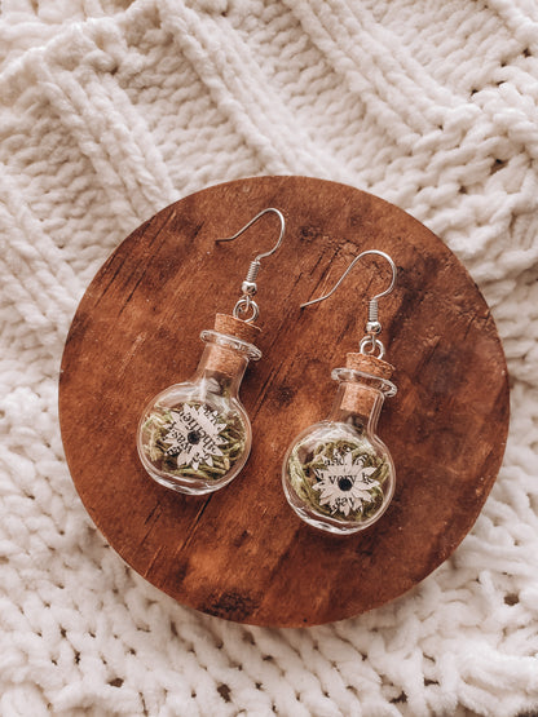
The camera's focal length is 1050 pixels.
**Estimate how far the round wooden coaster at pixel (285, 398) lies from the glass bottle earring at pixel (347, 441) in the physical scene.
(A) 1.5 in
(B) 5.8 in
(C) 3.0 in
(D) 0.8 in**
(D) 0.8 in

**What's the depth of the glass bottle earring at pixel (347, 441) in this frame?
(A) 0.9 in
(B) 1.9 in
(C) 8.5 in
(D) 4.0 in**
(C) 8.5 in

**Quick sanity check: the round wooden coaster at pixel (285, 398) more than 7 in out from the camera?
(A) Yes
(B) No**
(A) Yes

